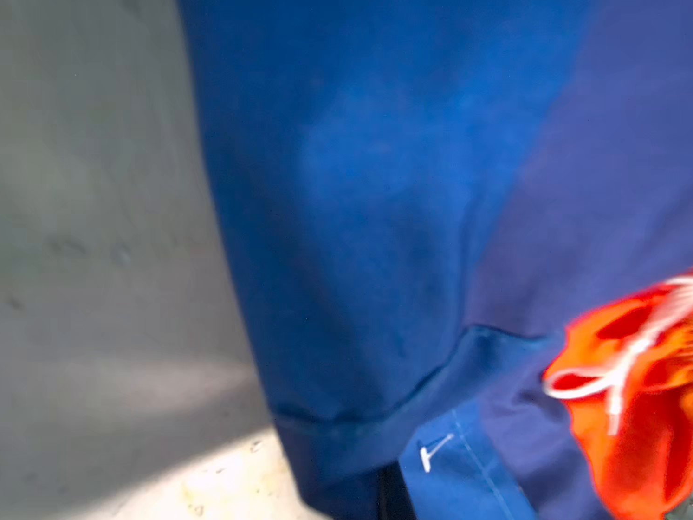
- camera-to-pixel [110, 120] distance: 7.2 cm
- lens-to-pixel [49, 68] distance: 6.7 cm
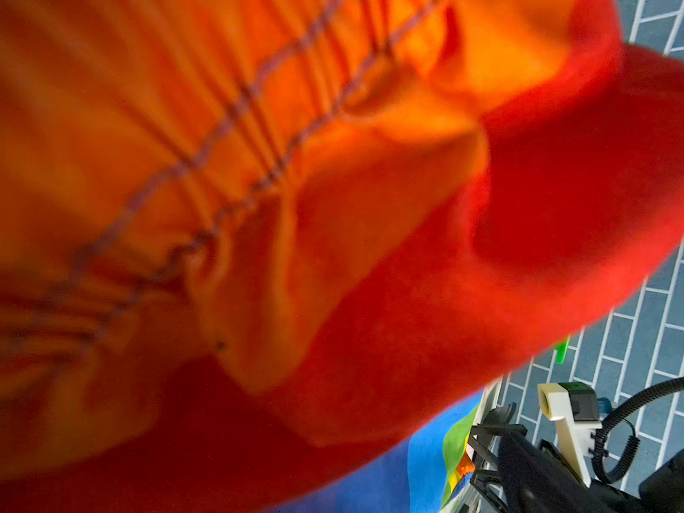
- camera-to-pixel [204, 466] distance: 8.8 cm
- lens-to-pixel [565, 377] distance: 63.8 cm
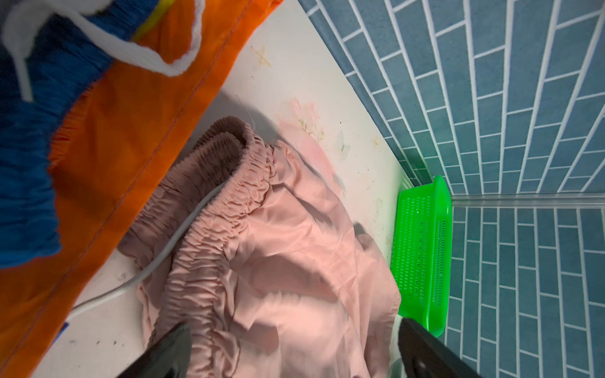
- camera-to-pixel [78, 15] distance: 7.9 cm
- lens-to-pixel [49, 225] distance: 8.2 cm
